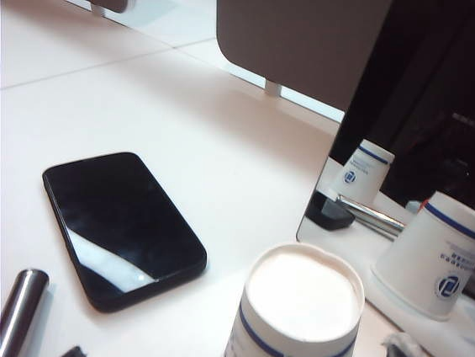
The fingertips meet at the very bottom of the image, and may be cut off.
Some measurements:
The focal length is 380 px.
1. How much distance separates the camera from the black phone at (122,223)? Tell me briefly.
28.6 cm or so.
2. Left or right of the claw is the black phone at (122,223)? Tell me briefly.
Should be left.
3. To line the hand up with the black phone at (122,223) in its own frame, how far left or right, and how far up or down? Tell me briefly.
Shift 10.8 cm left and 8.2 cm down.
